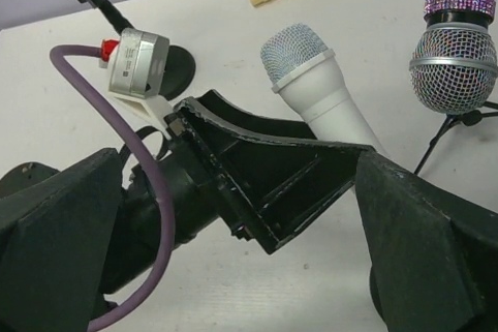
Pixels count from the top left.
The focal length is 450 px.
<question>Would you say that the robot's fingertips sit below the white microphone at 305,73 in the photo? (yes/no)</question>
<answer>yes</answer>
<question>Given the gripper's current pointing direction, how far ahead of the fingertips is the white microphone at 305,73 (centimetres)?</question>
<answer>11.8 cm</answer>
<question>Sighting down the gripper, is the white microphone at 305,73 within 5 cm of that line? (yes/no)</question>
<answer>no</answer>
